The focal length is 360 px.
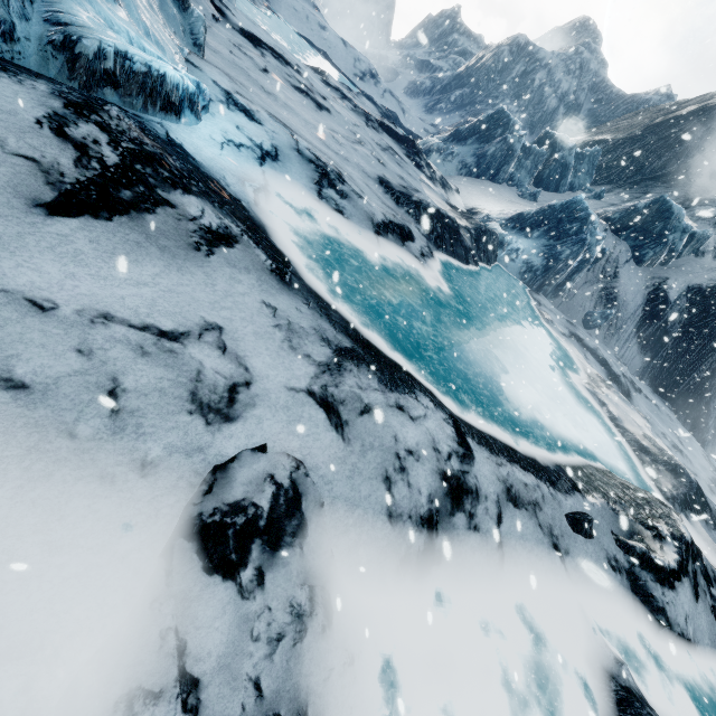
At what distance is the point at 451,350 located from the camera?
9188 millimetres

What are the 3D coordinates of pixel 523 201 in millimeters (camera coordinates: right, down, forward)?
(14808, -14004, 32125)

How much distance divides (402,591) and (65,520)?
121 inches

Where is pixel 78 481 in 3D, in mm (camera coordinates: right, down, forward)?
(-2010, 890, 2578)

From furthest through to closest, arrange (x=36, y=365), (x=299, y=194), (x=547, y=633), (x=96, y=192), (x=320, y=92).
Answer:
(x=320, y=92), (x=299, y=194), (x=547, y=633), (x=96, y=192), (x=36, y=365)

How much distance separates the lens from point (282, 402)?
3828 mm

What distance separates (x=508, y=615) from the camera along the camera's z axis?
4.46 meters

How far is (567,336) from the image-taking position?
20.0 meters

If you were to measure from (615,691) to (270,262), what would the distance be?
7203 millimetres

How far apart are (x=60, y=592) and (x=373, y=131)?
81.1 ft

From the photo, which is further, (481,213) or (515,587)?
(481,213)

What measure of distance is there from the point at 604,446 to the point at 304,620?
12.8 m

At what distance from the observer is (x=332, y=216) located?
9289 millimetres

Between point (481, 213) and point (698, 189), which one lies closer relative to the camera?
point (481, 213)

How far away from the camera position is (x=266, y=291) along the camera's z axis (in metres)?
4.80

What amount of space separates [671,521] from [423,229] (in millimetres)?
11293

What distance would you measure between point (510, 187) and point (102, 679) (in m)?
40.6

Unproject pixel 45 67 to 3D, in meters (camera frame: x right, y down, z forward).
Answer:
(-4.50, -4.18, 5.15)

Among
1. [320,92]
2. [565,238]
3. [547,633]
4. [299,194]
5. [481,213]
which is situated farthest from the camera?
[481,213]

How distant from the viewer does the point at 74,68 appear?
5.34 meters

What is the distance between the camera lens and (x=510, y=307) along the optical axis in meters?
17.8

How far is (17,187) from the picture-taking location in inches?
128

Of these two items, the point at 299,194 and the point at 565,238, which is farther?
the point at 565,238
